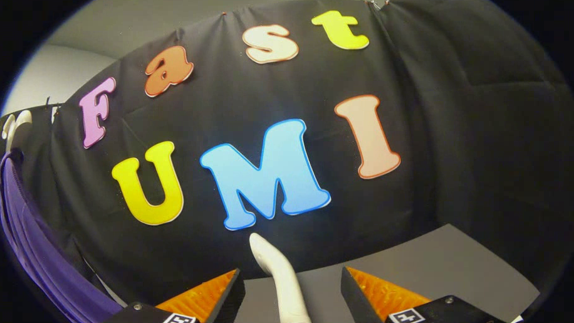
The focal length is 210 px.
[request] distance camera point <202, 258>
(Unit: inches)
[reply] around 23.8 in
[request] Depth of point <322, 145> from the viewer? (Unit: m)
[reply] around 0.615 m
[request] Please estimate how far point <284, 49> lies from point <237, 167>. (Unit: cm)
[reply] around 49.4 cm
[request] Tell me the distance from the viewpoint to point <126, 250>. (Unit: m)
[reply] around 0.579 m
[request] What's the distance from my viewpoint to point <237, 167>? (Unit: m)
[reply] around 0.613 m
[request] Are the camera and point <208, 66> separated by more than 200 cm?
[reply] no
